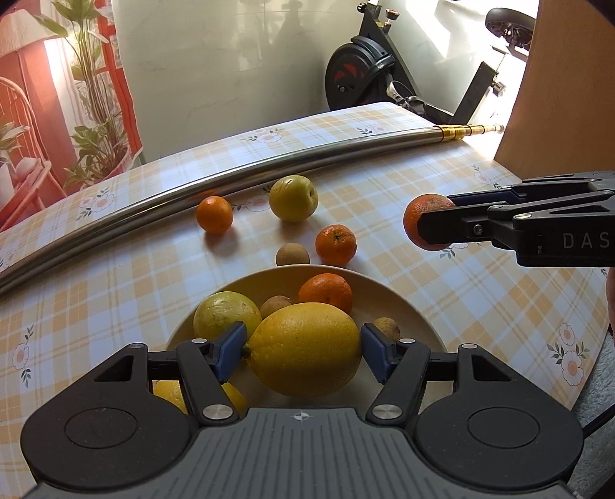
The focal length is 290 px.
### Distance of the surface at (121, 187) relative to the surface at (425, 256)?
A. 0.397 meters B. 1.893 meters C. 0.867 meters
A

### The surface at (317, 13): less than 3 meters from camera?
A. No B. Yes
B

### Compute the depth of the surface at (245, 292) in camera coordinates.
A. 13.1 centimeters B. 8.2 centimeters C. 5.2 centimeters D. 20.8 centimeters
D

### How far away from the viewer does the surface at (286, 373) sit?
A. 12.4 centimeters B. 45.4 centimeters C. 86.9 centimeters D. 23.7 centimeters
A

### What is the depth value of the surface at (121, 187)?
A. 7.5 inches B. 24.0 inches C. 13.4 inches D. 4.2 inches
C

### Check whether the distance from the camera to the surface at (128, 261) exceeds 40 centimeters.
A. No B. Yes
A

